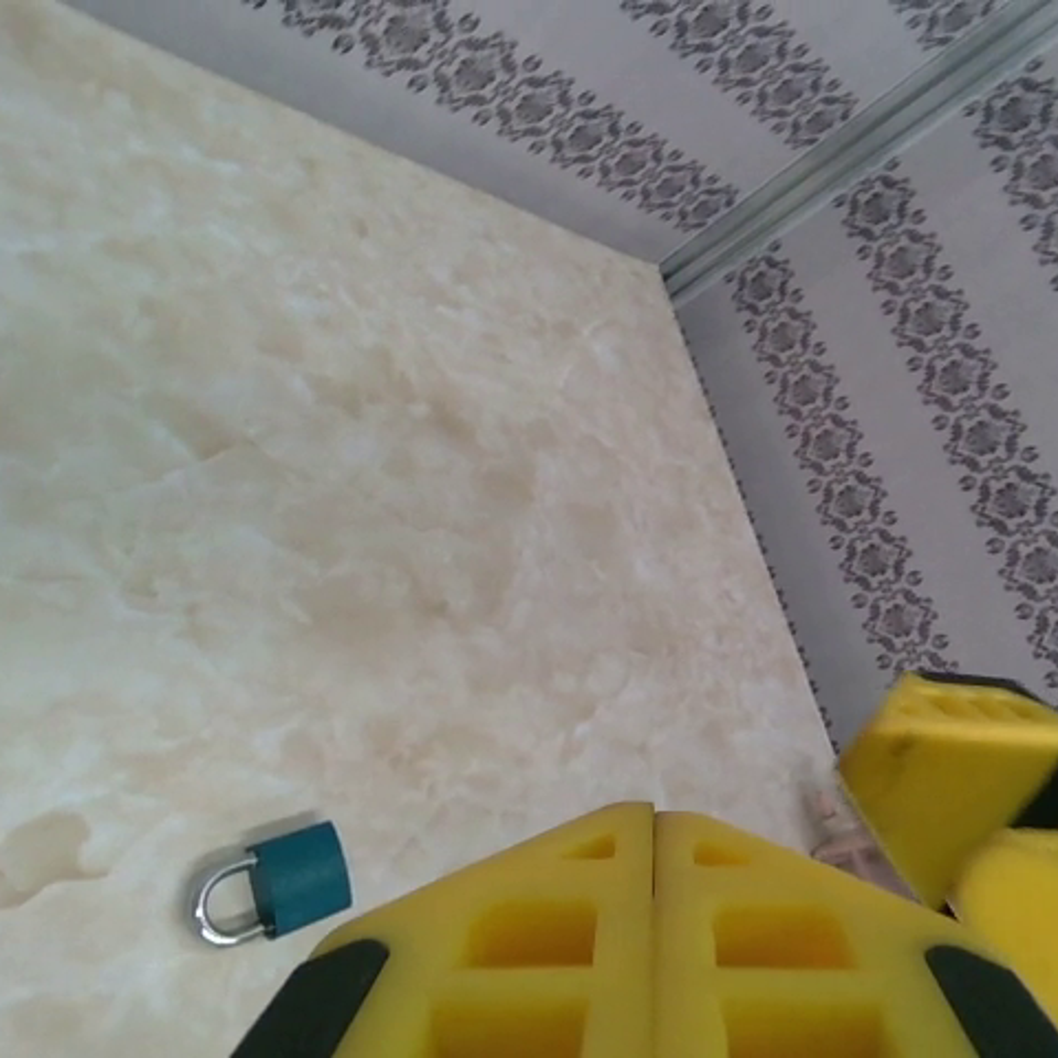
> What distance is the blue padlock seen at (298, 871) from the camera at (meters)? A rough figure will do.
0.35
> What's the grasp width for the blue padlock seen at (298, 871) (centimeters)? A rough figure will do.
4
